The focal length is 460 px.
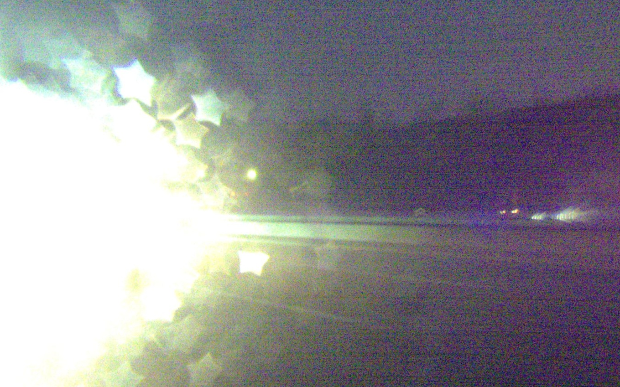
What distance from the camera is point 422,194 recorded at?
47.8 meters

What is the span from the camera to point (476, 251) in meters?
13.9

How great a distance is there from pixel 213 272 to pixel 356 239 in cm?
777

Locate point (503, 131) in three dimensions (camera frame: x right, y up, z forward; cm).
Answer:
(2112, 659, 4827)

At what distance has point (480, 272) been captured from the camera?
1051 centimetres

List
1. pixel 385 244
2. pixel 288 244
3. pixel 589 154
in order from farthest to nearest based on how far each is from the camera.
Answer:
pixel 589 154 > pixel 288 244 > pixel 385 244

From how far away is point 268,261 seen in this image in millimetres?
13273

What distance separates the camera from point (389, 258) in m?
13.9

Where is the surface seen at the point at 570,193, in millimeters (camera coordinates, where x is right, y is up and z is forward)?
(21681, -12, 36360)

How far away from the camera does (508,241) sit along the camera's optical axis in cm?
1331

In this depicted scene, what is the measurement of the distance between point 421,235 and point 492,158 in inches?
1315

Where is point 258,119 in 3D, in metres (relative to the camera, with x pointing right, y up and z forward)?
(-0.27, 0.38, 2.45)

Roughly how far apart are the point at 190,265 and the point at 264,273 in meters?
2.82

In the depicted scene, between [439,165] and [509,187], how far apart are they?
7.68 metres

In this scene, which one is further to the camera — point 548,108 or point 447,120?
point 447,120

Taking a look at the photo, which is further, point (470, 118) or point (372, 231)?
point (470, 118)

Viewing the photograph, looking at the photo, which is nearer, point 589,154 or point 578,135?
point 589,154

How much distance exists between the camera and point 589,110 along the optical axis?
138ft

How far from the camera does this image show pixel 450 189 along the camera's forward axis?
1802 inches

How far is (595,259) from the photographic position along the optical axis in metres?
11.4

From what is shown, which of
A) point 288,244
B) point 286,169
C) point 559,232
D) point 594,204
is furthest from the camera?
point 286,169

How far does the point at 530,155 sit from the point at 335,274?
125 ft

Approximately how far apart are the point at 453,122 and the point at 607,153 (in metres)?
18.9
